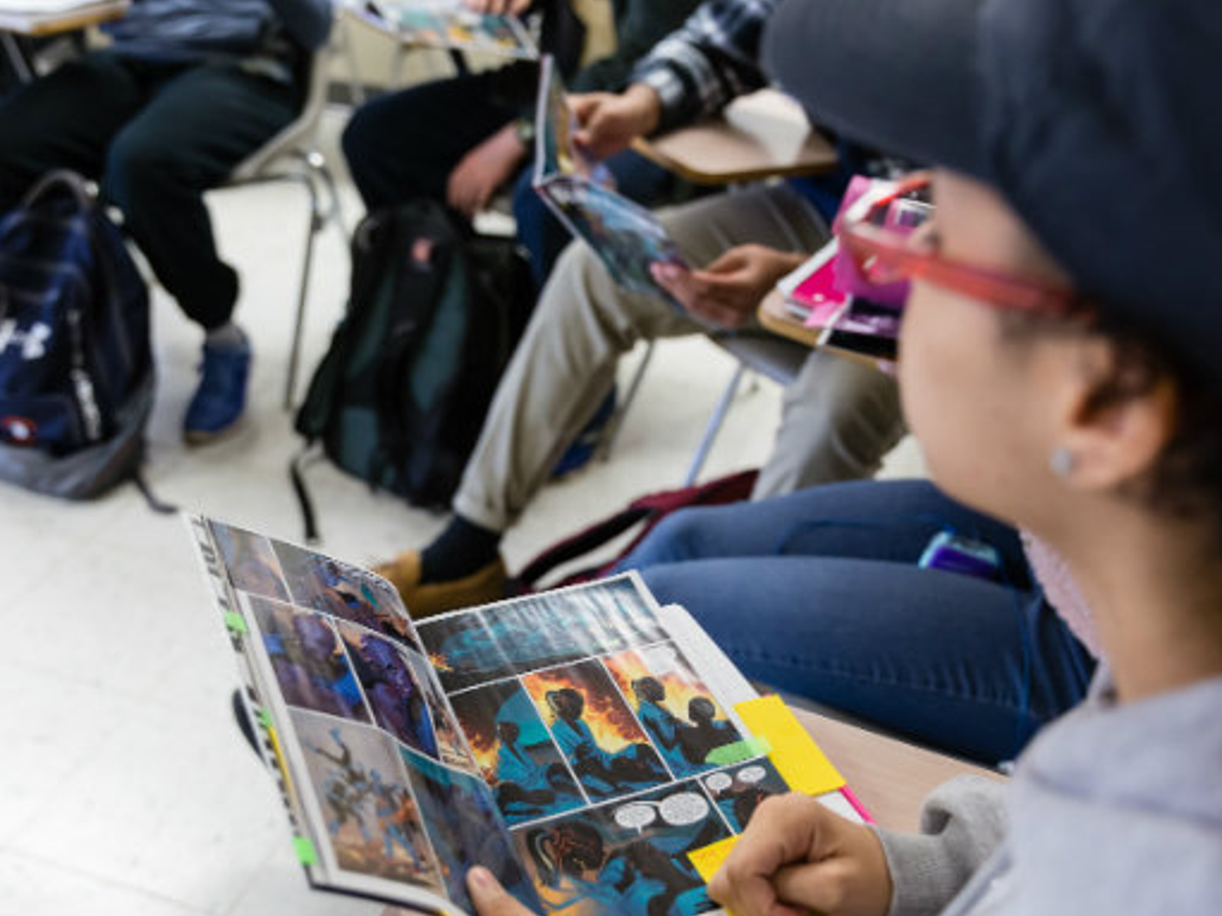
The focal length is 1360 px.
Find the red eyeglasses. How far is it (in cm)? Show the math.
Position in the image: (924, 261)
Endpoints: (845, 214), (1077, 309)
Apparent size = sqrt((1077 - 845)**2 + (309 - 214)**2) = 251 px
Real size ~ 11.7 cm
Distance from the camera = focal length * real size / apparent size = 1360 * 11.7 / 251 = 63.4 cm
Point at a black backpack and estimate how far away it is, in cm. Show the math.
Position in the image: (414, 355)
Endpoints: (312, 539), (460, 223)
Apparent size = sqrt((460 - 312)**2 + (539 - 223)**2) = 349 px
Real size ~ 49.2 cm
Distance from the camera = focal length * real size / apparent size = 1360 * 49.2 / 349 = 191.7 cm
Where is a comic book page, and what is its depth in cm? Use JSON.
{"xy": [357, 725], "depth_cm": 75.5}
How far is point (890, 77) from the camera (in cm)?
59.8
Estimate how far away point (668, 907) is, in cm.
78.3
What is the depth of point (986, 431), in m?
0.632
